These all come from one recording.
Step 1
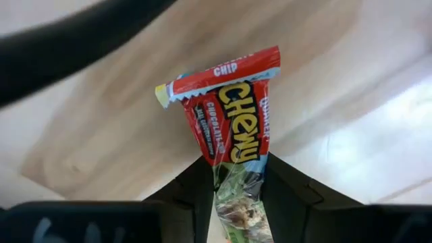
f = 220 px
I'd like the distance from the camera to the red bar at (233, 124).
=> 3.0 inches
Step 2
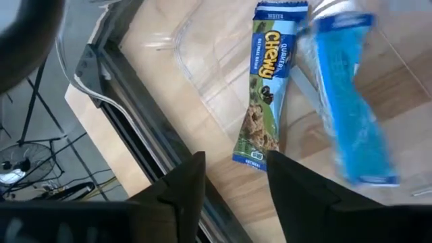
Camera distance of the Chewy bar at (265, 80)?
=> 6.6 inches
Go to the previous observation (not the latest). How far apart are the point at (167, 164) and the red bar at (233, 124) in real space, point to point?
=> 1.8 inches
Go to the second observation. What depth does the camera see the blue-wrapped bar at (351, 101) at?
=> 5.4 inches
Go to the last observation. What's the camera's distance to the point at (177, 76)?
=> 9.2 inches
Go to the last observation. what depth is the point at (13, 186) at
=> 96.0 inches
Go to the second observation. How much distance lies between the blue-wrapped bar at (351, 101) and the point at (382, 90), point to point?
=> 1.2 inches
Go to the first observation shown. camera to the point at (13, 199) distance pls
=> 4.4 inches
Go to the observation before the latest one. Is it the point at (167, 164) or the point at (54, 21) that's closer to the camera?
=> the point at (54, 21)
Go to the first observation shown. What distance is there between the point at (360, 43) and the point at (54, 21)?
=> 4.4 inches
